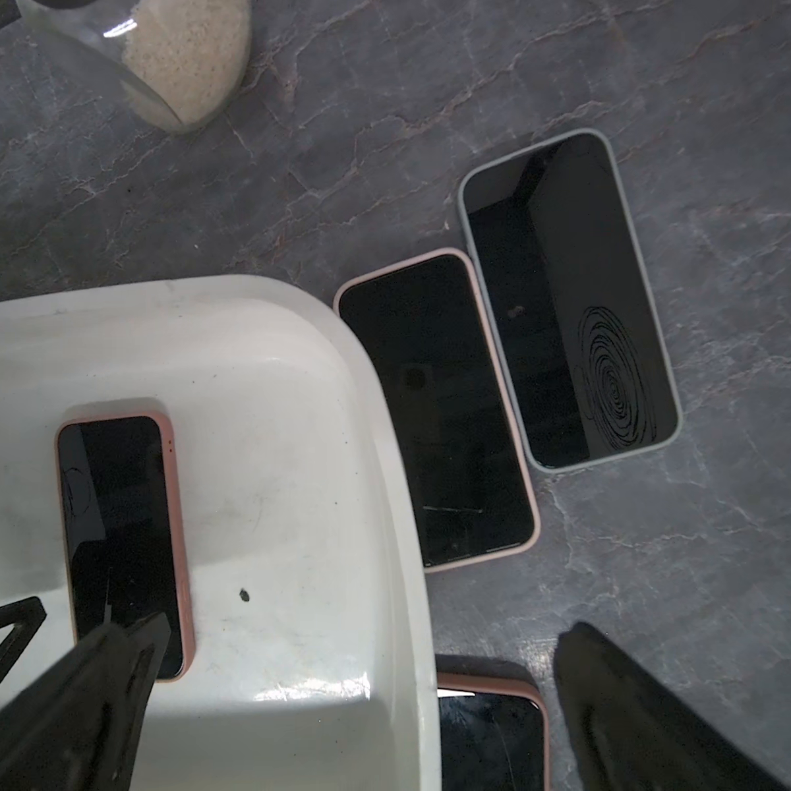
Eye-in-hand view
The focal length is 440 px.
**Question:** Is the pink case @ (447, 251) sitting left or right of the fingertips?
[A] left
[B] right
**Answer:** B

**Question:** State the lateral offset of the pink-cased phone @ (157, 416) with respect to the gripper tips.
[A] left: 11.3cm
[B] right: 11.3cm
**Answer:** A

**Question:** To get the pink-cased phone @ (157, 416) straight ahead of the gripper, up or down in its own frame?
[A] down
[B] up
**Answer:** A

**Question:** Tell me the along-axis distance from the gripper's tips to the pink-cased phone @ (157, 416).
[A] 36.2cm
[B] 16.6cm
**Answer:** B

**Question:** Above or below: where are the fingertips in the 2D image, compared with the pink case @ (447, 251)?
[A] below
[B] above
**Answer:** A

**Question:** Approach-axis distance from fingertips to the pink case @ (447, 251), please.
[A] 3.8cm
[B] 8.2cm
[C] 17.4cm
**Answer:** C

